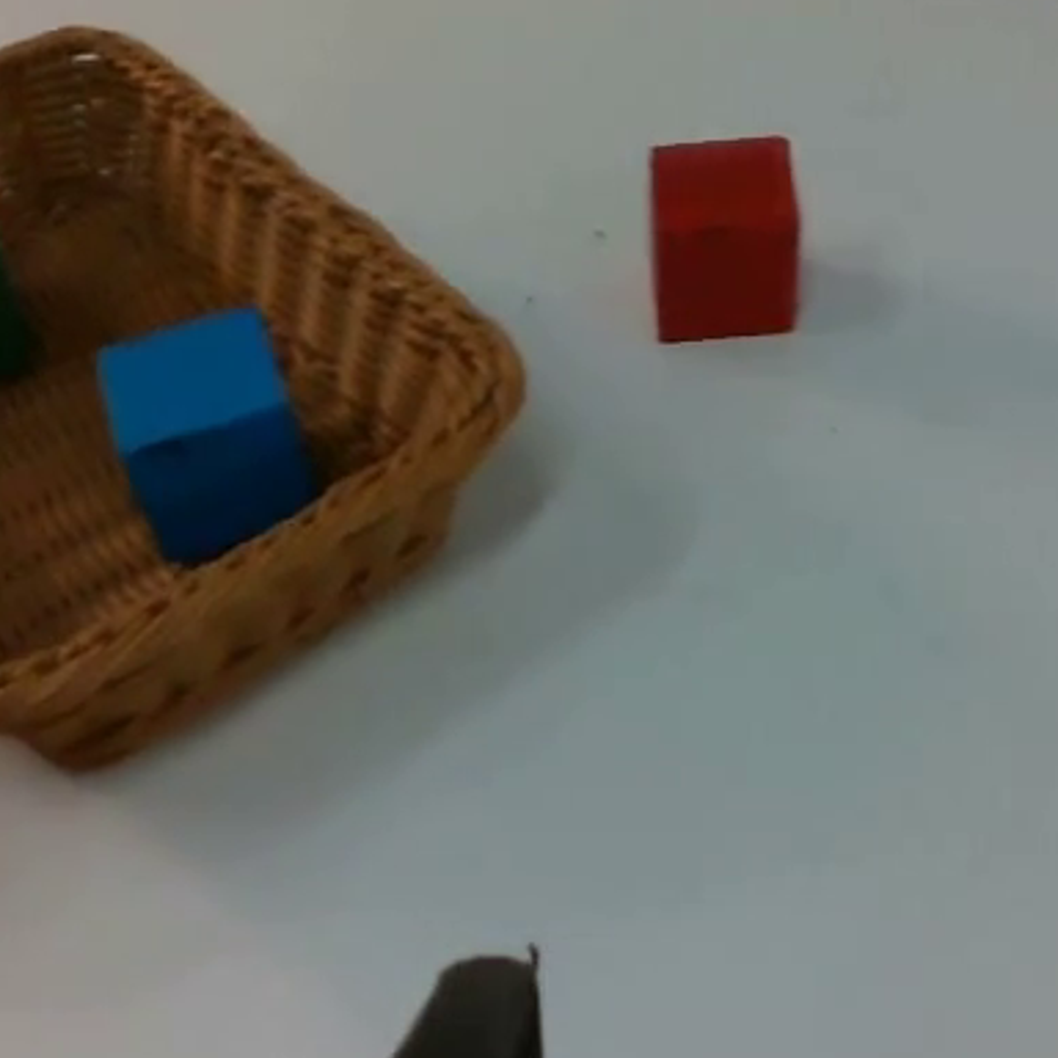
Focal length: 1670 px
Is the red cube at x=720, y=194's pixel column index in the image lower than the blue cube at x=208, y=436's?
No.
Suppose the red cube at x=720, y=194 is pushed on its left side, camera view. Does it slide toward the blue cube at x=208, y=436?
No.
